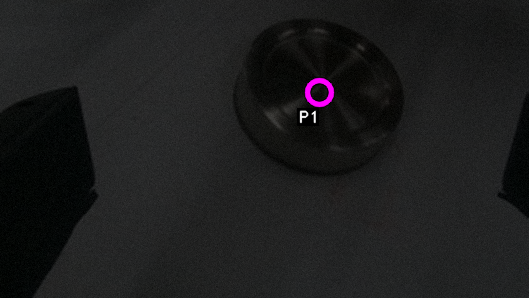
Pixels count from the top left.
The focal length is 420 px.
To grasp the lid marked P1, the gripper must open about 6.9 centimeters.
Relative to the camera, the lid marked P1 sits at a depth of 17.9 centimeters.
